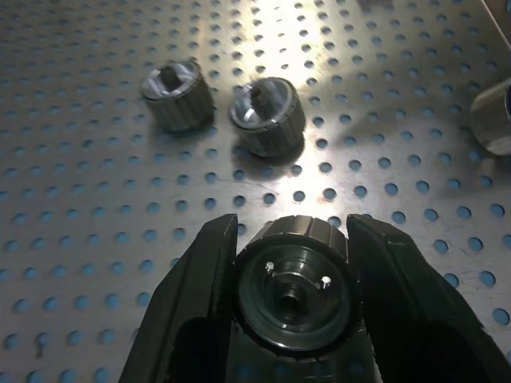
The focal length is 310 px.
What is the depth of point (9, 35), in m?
0.25
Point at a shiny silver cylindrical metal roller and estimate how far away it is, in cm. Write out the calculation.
Pixel: (174, 92)
Edges: (164, 65), (190, 129)
Apparent span = sqrt((190 - 164)^2 + (129 - 65)^2) = 69 px
True span ≈ 3.7 cm
Depth = focal length * true span / apparent span = 310 * 3.7 / 69 = 16.6 cm
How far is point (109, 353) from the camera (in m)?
0.13
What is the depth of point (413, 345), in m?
0.06
